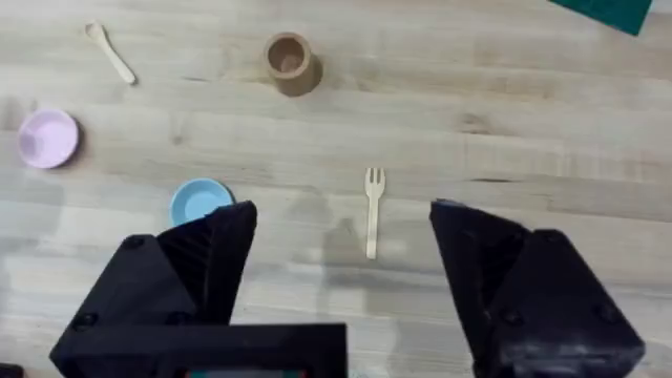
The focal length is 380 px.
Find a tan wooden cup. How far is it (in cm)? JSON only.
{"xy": [288, 62], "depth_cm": 48.6}
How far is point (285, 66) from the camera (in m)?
0.488
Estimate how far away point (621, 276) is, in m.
0.460
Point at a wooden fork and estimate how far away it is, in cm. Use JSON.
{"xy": [372, 210], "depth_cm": 47.8}
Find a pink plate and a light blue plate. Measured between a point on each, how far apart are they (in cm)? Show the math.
Pink plate: pixel (47, 138), depth ≈ 50.1 cm
Light blue plate: pixel (200, 200), depth ≈ 48.5 cm
Difference in the image plane ≈ 22.0 cm
Depth difference = 50.1 - 48.5 = 1.6 cm
Total distance = sqrt(difference in the image plane^2 + depth difference^2) = sqrt(22.0^2 + 1.6^2) = 22.1 cm
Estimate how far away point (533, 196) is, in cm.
47.7
